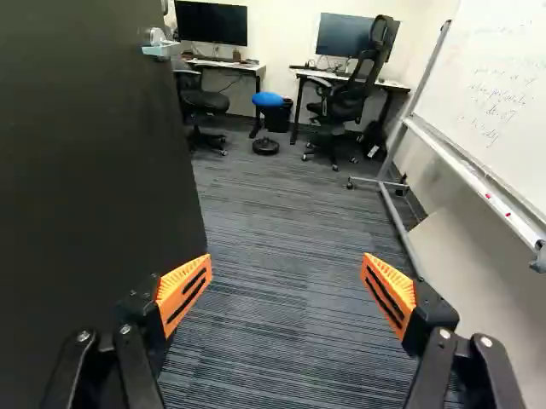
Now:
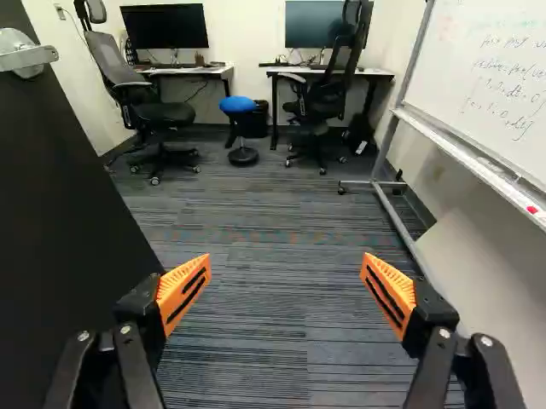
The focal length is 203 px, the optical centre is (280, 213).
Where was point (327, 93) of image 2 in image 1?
[347, 98]
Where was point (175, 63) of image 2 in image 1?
[214, 56]
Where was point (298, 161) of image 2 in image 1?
[313, 156]
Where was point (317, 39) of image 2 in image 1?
[345, 50]
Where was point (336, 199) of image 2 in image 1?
[344, 192]
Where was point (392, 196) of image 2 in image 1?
[394, 195]
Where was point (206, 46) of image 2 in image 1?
[244, 44]
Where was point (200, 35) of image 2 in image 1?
[241, 34]
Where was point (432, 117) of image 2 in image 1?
[433, 127]
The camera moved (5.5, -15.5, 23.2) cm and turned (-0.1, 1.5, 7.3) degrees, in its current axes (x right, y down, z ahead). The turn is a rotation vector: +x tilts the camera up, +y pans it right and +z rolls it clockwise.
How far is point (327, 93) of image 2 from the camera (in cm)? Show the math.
In image 1: (347, 98)
Lens distortion: small
With the camera's turn undone = (347, 98) rotated by (0.1, -1.5, -7.3) degrees = (326, 91)
Disparity in y = 91 - 93 = -2 px, too small to triangulate
Estimated depth ≈ 164.7 cm
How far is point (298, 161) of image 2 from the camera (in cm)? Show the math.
In image 1: (313, 156)
Lens distortion: small
With the camera's turn undone = (313, 156) rotated by (0.1, -1.5, -7.3) degrees = (300, 152)
Disparity in y = 152 - 161 = -9 px, too small to triangulate
Estimated depth ≈ 219.6 cm
